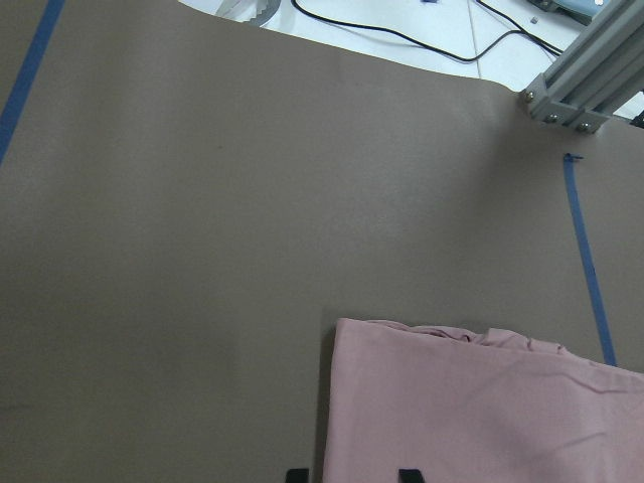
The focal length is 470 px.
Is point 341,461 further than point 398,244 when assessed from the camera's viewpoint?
No

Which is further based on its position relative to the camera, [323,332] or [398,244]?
[398,244]

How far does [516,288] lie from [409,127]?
5.58 inches

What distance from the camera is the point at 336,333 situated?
27.3 centimetres

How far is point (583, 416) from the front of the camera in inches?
11.63

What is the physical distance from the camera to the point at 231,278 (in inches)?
10.65

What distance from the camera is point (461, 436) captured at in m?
0.268

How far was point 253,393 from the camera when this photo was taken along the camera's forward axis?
24.7cm

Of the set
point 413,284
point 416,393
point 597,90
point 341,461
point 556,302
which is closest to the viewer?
point 341,461

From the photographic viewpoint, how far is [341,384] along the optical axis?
0.854ft

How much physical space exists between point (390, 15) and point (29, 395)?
0.545 meters

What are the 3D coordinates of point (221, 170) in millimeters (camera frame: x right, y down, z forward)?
(-64, -47, 297)

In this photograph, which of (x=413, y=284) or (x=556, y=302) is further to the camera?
(x=556, y=302)

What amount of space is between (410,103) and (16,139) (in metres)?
0.269

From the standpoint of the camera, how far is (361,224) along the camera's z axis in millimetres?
309

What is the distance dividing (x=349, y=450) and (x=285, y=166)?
178mm

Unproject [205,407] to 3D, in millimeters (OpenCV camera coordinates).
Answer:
(-59, 83, 238)

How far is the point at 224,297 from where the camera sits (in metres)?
0.265

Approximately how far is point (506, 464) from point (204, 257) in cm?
21.1

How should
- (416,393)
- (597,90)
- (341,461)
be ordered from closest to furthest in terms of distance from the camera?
(341,461), (416,393), (597,90)

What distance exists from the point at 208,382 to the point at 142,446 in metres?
0.042

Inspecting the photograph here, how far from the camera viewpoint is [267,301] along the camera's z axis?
0.271m

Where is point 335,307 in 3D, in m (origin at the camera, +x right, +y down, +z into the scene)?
(0.008, 0.038, 0.281)
